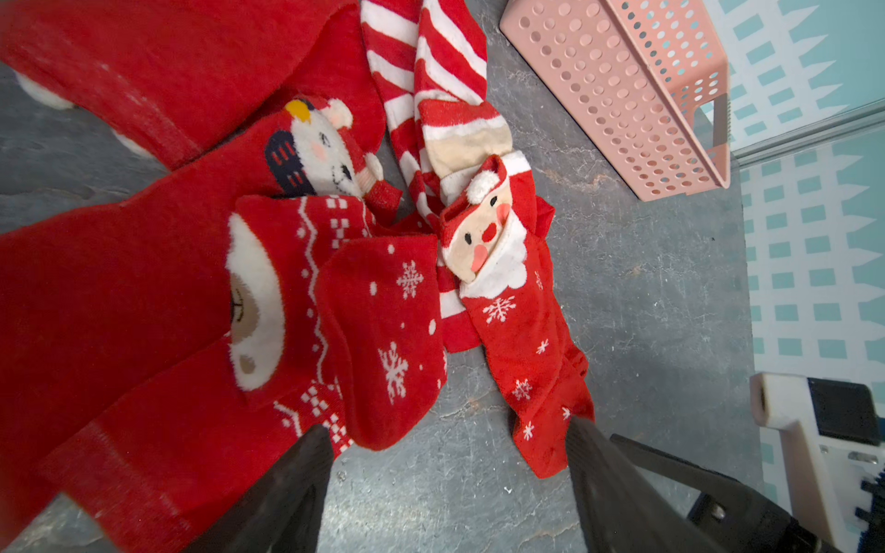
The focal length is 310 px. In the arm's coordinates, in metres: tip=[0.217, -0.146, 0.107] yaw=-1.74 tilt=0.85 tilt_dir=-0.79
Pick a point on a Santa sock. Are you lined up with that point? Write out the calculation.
Santa sock: pixel (376, 286)
Spot straight below the gripper: (392, 415)
Error right in the picture ~ -0.009 m
Error up in the picture ~ 0.050 m
Picture right, in the arm's axes = (cos(yaw), sin(yaw)) = (cos(-1.74), sin(-1.74)) = (-0.168, -0.986)
Picture up, in the arm's axes = (-sin(yaw), cos(yaw)) = (0.986, -0.168)
Move = error right * picture right + error up * picture up = -0.009 * (-0.168, -0.986) + 0.050 * (0.986, -0.168) = (0.051, 0.000) m
Goal = tip + move = (0.217, -0.146) + (0.051, 0.000) = (0.268, -0.146) m
Length of the move = sqrt(0.051**2 + 0.000**2) = 0.051 m
Lined up (within 0.02 m)? 0.051 >= 0.02, so no
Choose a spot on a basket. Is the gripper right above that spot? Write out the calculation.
Basket: pixel (631, 62)
Spot straight below the gripper: (392, 415)
Error right in the picture ~ 0.196 m
Error up in the picture ~ 0.240 m
Picture right, in the arm's axes = (cos(yaw), sin(yaw)) = (cos(-1.74), sin(-1.74)) = (-0.168, -0.986)
Picture up, in the arm's axes = (-sin(yaw), cos(yaw)) = (0.986, -0.168)
Move = error right * picture right + error up * picture up = 0.196 * (-0.168, -0.986) + 0.240 * (0.986, -0.168) = (0.204, -0.234) m
Goal = tip + move = (0.217, -0.146) + (0.204, -0.234) = (0.421, -0.380) m
Length of the move = sqrt(0.204**2 + (-0.234)**2) = 0.310 m
Lined up (within 0.02 m)? 0.310 >= 0.02, so no
